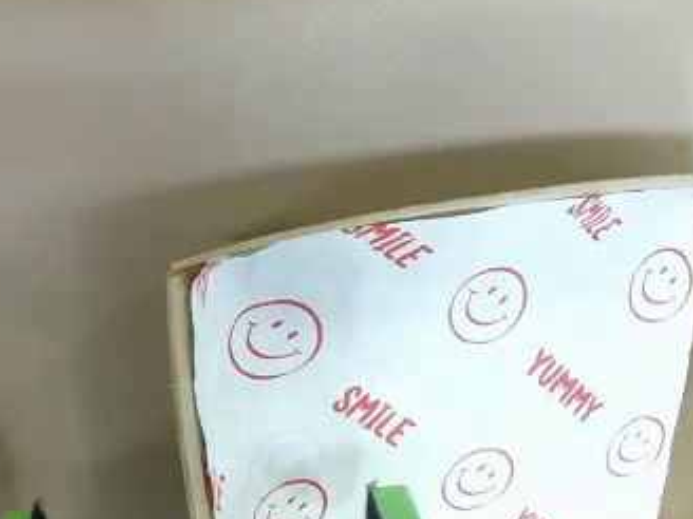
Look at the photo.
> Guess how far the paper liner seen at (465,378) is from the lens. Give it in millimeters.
Its depth is about 163mm.
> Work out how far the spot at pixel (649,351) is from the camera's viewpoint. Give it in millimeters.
176mm or so.
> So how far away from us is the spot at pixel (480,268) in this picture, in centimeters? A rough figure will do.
Its depth is about 15cm.
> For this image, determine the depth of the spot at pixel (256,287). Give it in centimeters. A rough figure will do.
14cm from the camera.
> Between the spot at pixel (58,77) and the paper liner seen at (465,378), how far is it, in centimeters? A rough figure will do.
approx 10cm
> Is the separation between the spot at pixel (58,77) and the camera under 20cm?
yes
